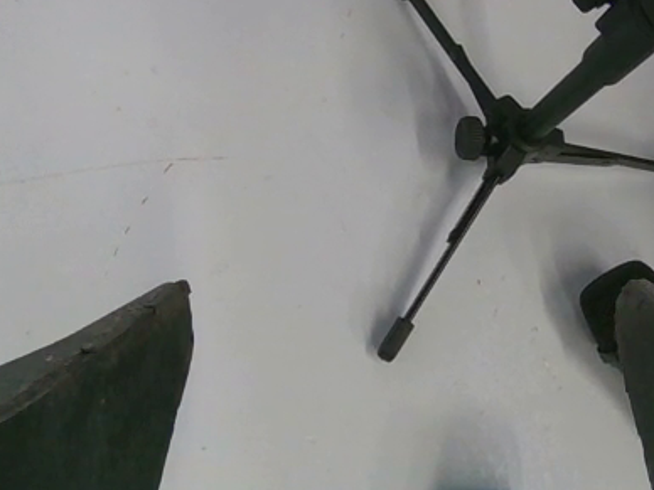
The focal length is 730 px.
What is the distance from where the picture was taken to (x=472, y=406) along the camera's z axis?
0.352 metres

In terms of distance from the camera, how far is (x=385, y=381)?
0.348 metres

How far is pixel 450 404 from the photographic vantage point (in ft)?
1.150

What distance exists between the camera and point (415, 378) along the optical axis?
13.80 inches

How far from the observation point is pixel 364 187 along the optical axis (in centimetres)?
36.8

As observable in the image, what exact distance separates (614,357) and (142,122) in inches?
10.01

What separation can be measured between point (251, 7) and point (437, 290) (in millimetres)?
175

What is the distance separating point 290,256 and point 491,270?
10.3cm

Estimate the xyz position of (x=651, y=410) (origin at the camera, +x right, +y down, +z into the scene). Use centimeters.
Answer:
(5.8, 2.9, 12.4)

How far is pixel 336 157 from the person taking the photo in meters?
0.369

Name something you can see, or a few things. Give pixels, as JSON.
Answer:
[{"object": "black microphone", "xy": [604, 297]}]

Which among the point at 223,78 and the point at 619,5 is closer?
the point at 619,5

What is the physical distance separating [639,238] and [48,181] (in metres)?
0.303

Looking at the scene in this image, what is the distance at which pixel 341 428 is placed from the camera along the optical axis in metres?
0.340

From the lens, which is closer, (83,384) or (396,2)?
(83,384)

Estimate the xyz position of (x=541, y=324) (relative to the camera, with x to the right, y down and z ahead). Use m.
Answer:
(0.111, 0.041, 0.366)

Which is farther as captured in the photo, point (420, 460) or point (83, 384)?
point (420, 460)

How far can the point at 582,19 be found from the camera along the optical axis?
41.1 centimetres
